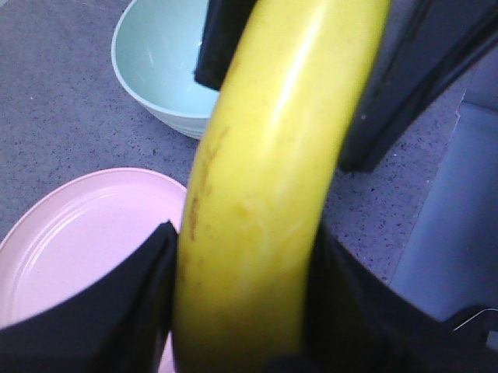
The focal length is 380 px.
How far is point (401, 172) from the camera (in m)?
0.319
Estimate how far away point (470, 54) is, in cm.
8.1
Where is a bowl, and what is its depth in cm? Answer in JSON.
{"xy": [158, 33], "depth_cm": 36.9}
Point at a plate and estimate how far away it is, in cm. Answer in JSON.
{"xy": [92, 221], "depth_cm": 34.7}
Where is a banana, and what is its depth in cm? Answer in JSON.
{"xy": [265, 162], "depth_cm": 8.9}
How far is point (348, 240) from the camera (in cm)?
29.9
